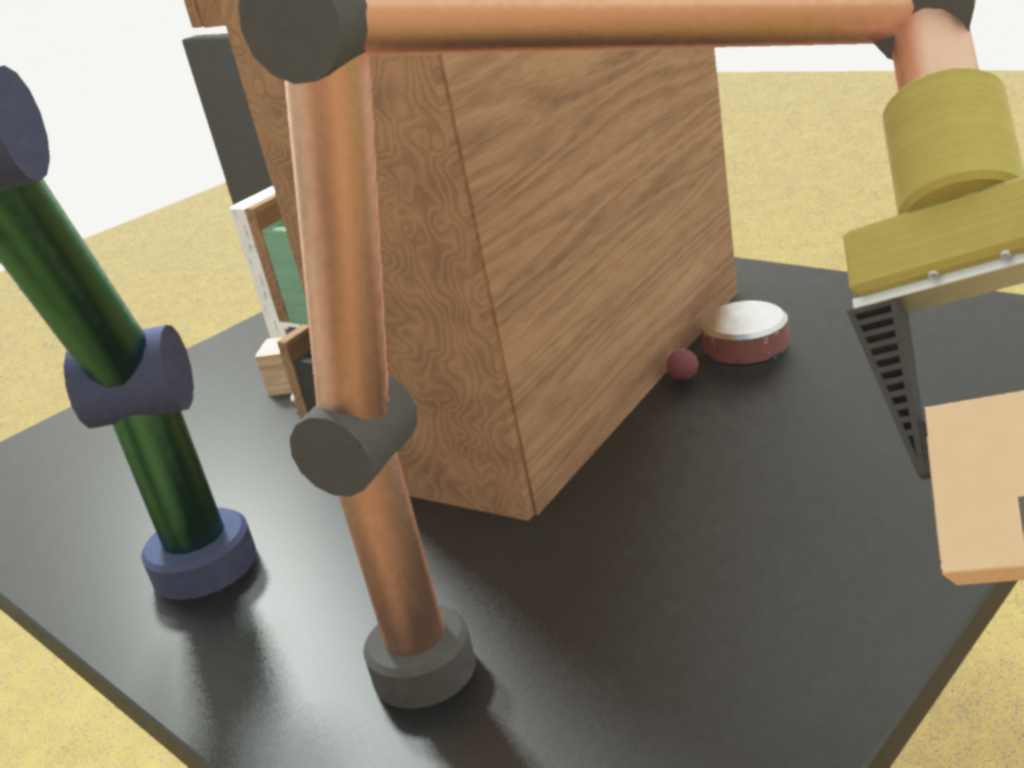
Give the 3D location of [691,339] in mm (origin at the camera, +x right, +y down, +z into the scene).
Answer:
(188, -47, 1100)

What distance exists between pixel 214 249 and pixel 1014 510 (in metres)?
4.63

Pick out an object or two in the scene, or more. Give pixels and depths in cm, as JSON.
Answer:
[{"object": "can", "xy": [745, 333], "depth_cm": 102.1}]

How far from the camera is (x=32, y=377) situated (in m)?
3.78

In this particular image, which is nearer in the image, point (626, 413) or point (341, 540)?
point (341, 540)

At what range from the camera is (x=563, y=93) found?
83.8 centimetres

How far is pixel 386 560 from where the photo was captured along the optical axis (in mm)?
659

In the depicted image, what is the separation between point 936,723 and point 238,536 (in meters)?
1.30

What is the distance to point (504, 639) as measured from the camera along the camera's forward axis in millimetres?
745

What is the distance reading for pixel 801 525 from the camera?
79.8 cm

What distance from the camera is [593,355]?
926 millimetres

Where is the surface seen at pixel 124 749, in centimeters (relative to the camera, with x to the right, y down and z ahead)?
(-73.3, 69.1, 199.1)

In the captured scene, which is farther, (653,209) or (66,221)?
(653,209)

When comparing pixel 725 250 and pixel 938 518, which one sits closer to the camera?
pixel 938 518

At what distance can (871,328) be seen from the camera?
1.792ft

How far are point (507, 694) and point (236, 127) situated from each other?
82.20 inches

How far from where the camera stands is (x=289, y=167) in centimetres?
81.9

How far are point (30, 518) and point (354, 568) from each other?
15.12 inches
